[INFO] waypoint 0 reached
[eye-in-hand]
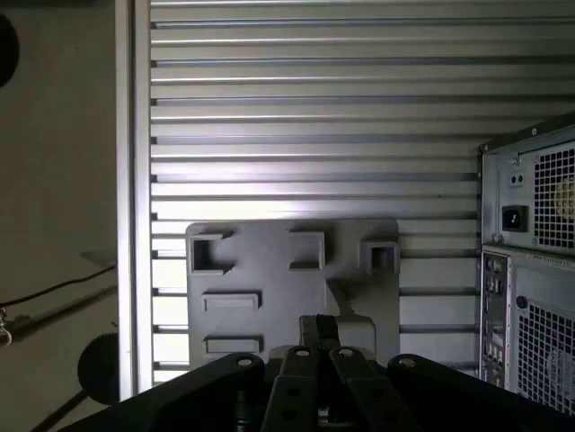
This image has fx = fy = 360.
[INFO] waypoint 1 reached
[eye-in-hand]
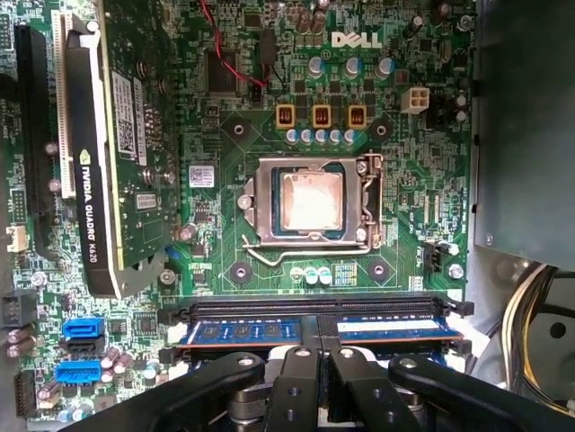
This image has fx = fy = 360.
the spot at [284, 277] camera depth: 192 millimetres
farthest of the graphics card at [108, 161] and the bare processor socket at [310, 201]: the bare processor socket
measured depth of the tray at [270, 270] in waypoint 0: 361 millimetres
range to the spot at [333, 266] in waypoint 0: 361 millimetres
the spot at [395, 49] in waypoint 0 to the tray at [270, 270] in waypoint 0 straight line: 259 millimetres
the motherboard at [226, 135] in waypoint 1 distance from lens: 185 millimetres
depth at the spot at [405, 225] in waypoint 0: 365 millimetres
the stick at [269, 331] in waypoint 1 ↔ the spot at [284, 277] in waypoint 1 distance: 30 millimetres
